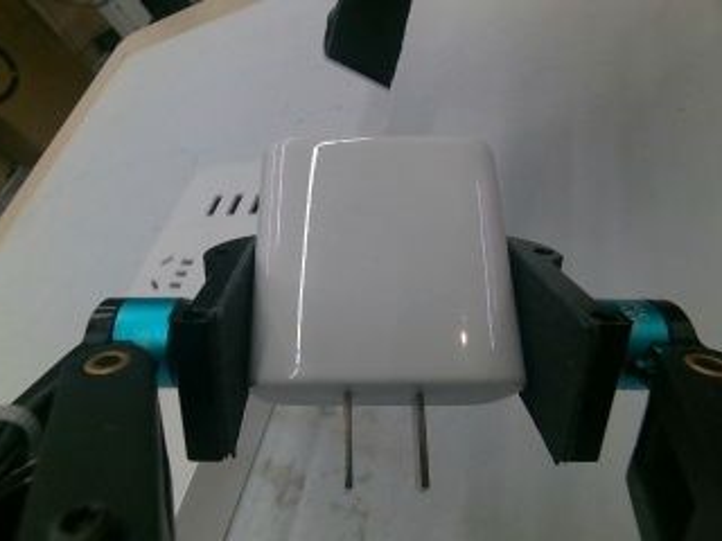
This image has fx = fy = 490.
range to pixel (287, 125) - 0.326 m
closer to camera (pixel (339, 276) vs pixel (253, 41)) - pixel (339, 276)
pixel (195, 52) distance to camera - 0.472 m
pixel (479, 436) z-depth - 0.161 m
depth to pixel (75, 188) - 0.406 m
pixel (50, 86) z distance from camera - 2.781 m
